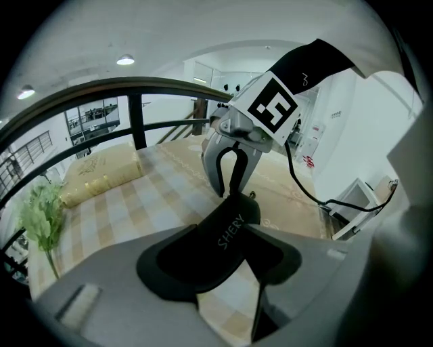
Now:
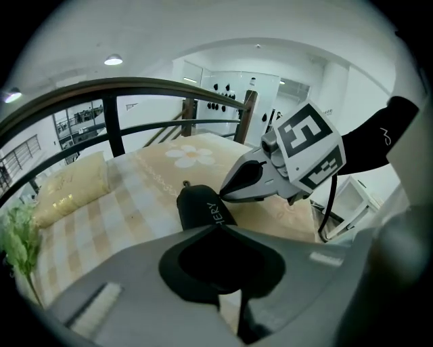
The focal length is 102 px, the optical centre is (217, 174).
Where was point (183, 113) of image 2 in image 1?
[194, 113]
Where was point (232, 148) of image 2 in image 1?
hidden
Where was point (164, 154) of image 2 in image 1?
[187, 148]
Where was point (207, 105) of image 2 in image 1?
[217, 105]
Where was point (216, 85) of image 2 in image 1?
[226, 85]
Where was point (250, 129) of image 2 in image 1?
hidden
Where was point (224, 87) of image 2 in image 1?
[234, 88]
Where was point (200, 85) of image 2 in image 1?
[210, 85]
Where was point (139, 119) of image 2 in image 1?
[152, 118]
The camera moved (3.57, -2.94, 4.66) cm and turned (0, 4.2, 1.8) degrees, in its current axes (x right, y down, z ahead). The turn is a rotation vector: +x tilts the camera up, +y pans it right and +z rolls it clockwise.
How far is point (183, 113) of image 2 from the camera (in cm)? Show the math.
Same point in image 1: (194, 113)
Lens distortion: too large to triangulate
Depth by eye: about 208.0 cm
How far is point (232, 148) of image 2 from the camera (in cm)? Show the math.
Same point in image 1: hidden, so can't triangulate
Depth by eye: about 46.9 cm
